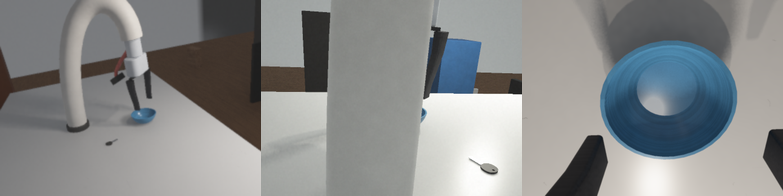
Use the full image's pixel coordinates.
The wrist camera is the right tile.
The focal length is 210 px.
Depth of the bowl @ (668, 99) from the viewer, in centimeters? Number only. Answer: 17.8
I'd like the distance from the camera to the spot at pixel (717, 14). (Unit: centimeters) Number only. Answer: 14.9
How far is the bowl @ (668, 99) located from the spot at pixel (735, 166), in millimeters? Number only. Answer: 114
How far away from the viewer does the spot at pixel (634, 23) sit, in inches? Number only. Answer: 6.0
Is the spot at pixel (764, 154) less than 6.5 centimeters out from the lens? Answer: no
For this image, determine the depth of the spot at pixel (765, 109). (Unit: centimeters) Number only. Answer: 18.8
